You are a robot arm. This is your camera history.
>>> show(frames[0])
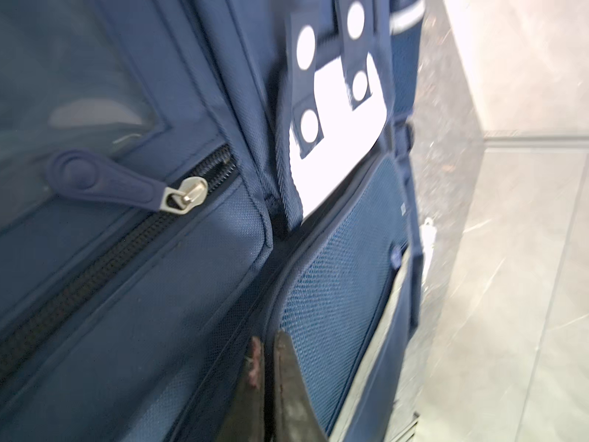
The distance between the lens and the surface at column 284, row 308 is 10.7 cm.
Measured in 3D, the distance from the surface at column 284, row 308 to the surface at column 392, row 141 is 18.0 cm.
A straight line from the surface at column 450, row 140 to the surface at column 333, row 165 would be 46.1 cm long.
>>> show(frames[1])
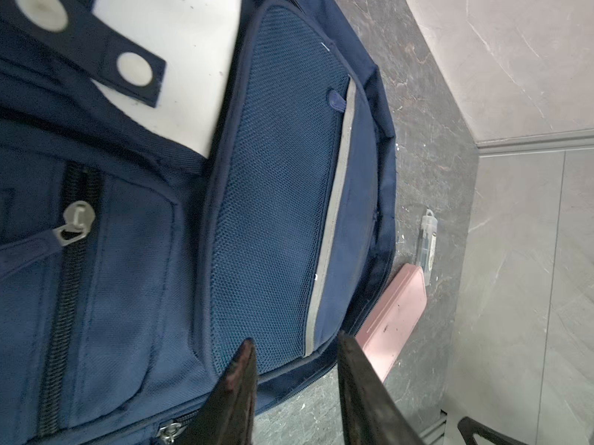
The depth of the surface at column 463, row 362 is 70.0 cm.
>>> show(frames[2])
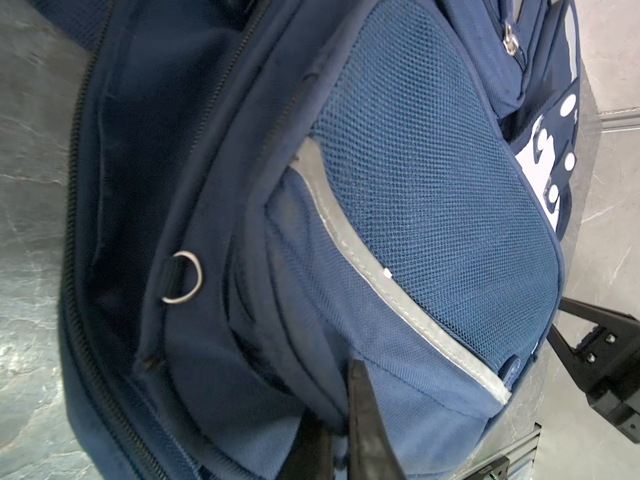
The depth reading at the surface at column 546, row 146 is 18.6 cm.
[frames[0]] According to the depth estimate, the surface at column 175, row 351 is 9.7 cm from the camera.
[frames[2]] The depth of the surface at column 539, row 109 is 17.0 cm.
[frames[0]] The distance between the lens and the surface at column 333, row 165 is 14.3 cm.
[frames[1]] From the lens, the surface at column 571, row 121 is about 58.8 cm away.
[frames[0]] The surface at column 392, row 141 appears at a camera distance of 22.5 cm.
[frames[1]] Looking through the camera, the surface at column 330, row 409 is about 34.6 cm away.
